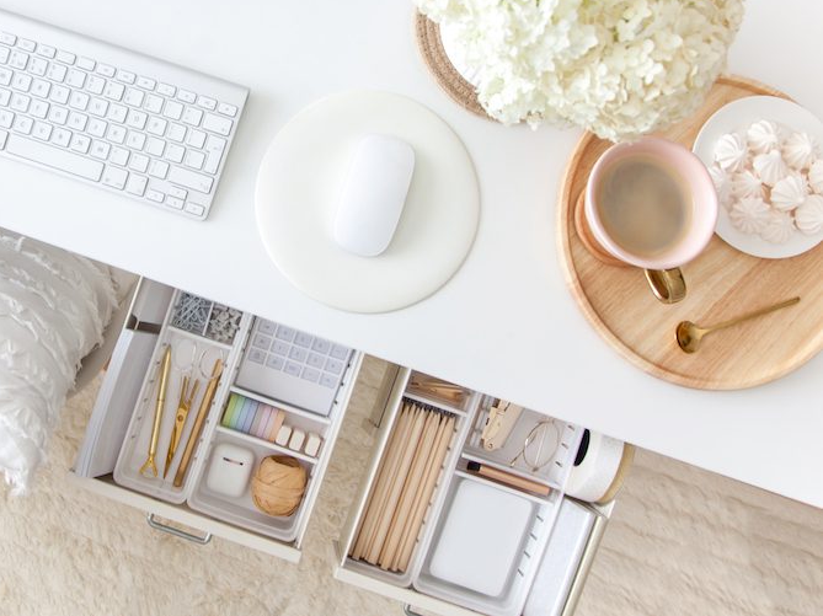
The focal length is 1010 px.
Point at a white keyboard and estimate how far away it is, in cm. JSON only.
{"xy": [89, 111], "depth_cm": 88.3}
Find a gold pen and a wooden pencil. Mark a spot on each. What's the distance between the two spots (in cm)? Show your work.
Gold pen: at (158, 414), depth: about 117.8 cm
Wooden pencil: at (425, 496), depth: about 117.5 cm
Difference in the image plane: about 32.4 cm
Depth difference = 117.8 - 117.5 = 0.3 cm
Straight-line distance = sqrt(difference in the image plane^2 + depth difference^2) = sqrt(32.4^2 + 0.3^2) = 32.4 cm
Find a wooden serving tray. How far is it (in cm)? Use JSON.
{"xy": [706, 289], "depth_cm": 89.9}
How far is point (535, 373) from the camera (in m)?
0.900
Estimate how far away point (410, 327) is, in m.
0.897
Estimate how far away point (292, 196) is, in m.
0.891
